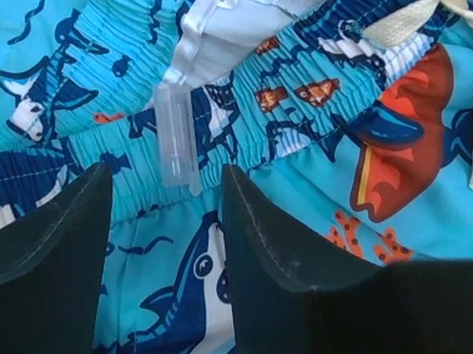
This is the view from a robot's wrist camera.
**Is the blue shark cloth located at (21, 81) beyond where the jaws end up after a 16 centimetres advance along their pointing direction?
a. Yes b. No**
b.

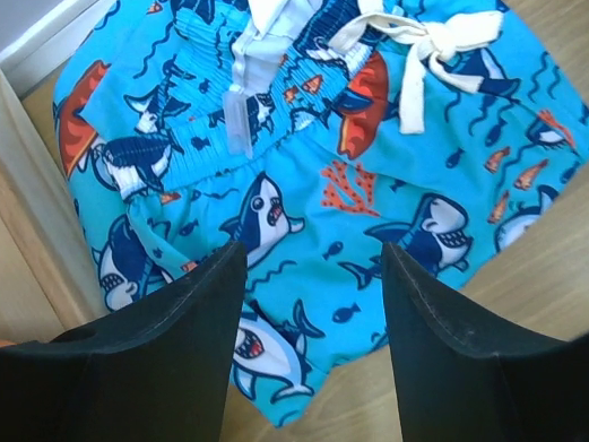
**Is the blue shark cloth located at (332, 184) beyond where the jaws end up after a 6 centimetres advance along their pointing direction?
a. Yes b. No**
a.

